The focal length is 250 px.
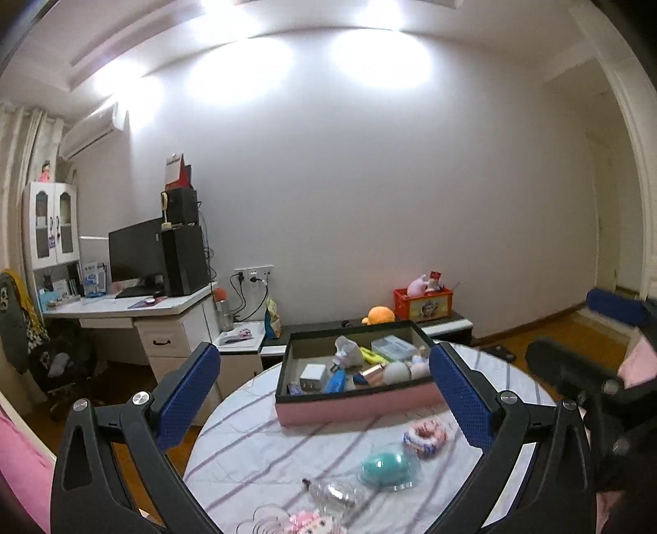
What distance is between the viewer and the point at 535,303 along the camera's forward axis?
1.640 m

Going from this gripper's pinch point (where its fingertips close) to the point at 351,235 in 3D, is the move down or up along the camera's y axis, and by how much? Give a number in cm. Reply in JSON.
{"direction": "up", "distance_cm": 24.6}

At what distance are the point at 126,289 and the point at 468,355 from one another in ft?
6.332

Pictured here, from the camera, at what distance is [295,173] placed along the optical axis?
144.1 centimetres

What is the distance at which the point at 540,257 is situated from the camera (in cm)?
157.8

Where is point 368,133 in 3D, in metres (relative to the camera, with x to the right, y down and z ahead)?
(0.289, -0.864, 1.414)

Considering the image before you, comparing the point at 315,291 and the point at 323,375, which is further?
the point at 315,291

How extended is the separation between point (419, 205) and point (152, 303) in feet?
5.402

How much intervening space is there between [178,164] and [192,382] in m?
1.475

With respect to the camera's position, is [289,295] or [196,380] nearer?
[196,380]

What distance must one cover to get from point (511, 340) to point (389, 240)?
1.359m

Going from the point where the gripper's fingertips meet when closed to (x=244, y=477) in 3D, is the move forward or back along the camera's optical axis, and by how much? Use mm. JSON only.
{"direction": "forward", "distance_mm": 91}

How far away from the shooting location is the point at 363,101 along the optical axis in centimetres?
137.7

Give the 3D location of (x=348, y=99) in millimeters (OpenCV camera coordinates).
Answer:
(164, -1114, 1372)

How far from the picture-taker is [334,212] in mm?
1484

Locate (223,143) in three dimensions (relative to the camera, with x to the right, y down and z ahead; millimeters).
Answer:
(-640, -814, 1392)

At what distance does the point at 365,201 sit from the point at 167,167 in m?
1.205

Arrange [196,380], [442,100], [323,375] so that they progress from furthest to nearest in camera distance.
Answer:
1. [442,100]
2. [323,375]
3. [196,380]

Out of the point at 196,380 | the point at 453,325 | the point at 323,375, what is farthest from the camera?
the point at 453,325

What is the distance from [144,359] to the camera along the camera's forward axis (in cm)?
164.2

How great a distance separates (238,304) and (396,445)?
141.7 cm

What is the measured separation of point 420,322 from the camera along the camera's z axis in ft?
4.471

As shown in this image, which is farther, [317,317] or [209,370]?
[317,317]

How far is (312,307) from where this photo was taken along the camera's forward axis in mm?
1566

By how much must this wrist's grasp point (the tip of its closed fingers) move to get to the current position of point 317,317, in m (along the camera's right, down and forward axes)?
(-0.032, 0.258, 1.445)

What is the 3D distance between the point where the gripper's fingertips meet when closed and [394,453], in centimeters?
24.7

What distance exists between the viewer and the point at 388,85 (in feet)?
4.455
